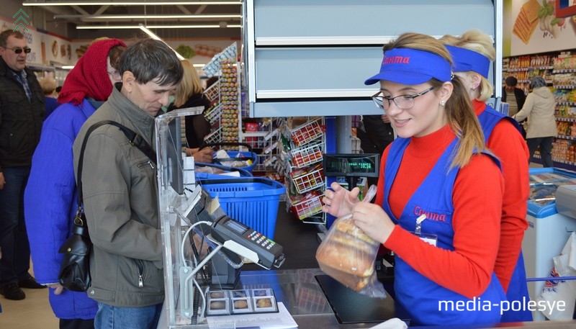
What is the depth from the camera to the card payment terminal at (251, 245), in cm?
141.9
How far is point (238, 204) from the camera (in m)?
2.21
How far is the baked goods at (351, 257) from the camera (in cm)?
147.9
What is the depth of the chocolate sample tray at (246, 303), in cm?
155.6
